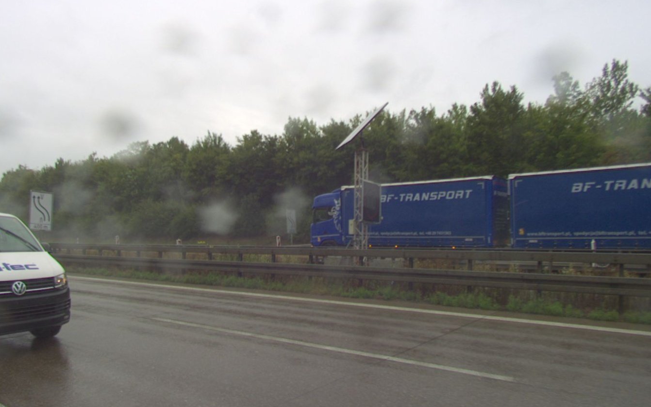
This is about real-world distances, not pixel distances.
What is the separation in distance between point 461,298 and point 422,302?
800 millimetres

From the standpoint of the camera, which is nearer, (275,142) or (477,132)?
(477,132)

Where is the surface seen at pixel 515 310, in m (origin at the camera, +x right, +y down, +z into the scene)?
(3.55, 1.97, 9.55)

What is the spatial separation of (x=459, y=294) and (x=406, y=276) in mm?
1141

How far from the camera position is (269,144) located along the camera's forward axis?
163 ft

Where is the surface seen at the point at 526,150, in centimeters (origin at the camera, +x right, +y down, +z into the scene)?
(1437, -368, 3747)

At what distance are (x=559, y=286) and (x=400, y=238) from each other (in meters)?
15.4

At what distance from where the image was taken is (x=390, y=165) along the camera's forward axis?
139 feet

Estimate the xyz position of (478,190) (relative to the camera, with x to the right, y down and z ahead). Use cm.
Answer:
(684, -53, 2299)

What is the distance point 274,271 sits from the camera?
43.9ft

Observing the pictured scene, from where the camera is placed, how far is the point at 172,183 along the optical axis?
186 ft

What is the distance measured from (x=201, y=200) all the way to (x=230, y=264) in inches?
1764

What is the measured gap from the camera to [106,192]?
210ft

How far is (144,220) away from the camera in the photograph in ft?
179

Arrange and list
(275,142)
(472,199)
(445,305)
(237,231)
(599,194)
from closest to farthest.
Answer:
(445,305)
(599,194)
(472,199)
(237,231)
(275,142)

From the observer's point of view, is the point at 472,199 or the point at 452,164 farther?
the point at 452,164

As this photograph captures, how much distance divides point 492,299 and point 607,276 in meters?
1.92

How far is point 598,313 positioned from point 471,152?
30.5 meters

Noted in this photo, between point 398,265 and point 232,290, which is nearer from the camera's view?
point 398,265

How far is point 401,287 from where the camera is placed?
38.6 ft

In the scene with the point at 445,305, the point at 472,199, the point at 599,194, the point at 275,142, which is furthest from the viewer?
the point at 275,142

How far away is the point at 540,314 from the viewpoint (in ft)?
30.8

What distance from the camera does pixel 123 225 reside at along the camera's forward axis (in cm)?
5896
